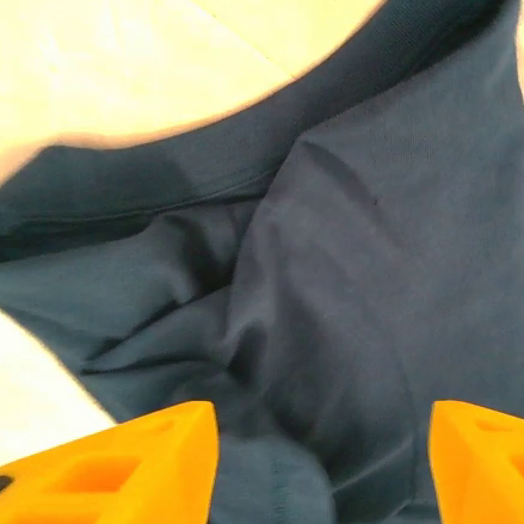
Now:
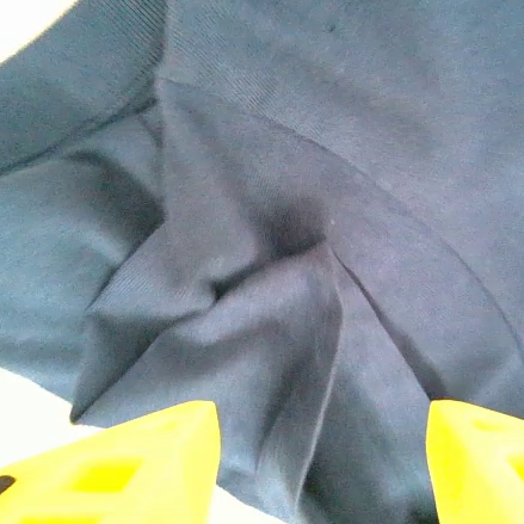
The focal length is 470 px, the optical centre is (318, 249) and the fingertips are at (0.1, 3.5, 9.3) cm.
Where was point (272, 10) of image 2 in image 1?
[347, 184]
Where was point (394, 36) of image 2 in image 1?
[410, 220]
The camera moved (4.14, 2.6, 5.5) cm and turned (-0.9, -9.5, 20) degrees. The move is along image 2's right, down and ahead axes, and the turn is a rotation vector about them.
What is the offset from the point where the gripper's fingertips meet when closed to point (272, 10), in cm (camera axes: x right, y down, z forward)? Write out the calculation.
Same point in image 1: (347, 184)
Lens distortion: small
Corrected for the turn = (347, 184) rotated by (0.9, 9.5, -20) degrees = (399, 155)
Disparity in y = 155 − 10 = 145 px
Pixels from centre = 155 − 249 = -94 px
Depth = (focal length × move down − pixels from centre × move ahead) ÷ disparity = (470 × 2.6 − (-94) × 5.5) ÷ 145 = (1222 − (-517)) ÷ 145 = 1739 ÷ 145 = 12.0 cm
Right of the camera = (x − centre x) × depth ÷ focal length = (272 − 318) × 12.0 ÷ 470 = -1.2 cm
Down from the camera = (y − centre y) × depth ÷ focal length = (10 − 249) × 12.0 ÷ 470 = -6.1 cm
From the fingertips = (right, down, depth) − fingertips = (-1.2, -6.1, 12.0) − (0.1, 3.5, 9.3) = (-1.3, -9.6, 2.7) cm
Between the fingers? no
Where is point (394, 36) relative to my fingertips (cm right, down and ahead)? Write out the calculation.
Same point in image 1: (410, 220)
Lens distortion: small
Corrected for the turn = (410, 220) rotated by (0.9, 9.5, -20) degrees = (475, 166)
Disparity in y = 166 − 36 = 130 px
Pixels from centre = 166 − 249 = -83 px
Depth = (focal length × move down − pixels from centre × move ahead) ÷ disparity = (470 × 2.6 − (-83) × 5.5) ÷ 130 = (1222 − (-456.5)) ÷ 130 = 1678.5 ÷ 130 = 12.9 cm
Right of the camera = (x − centre x) × depth ÷ focal length = (394 − 318) × 12.9 ÷ 470 = 2.1 cm
Down from the camera = (y − centre y) × depth ÷ focal length = (36 − 249) × 12.9 ÷ 470 = -5.8 cm
From the fingertips = (right, down, depth) − fingertips = (2.1, -5.8, 12.9) − (0.1, 3.5, 9.3) = (2.0, -9.3, 3.6) cm
Between the fingers? no
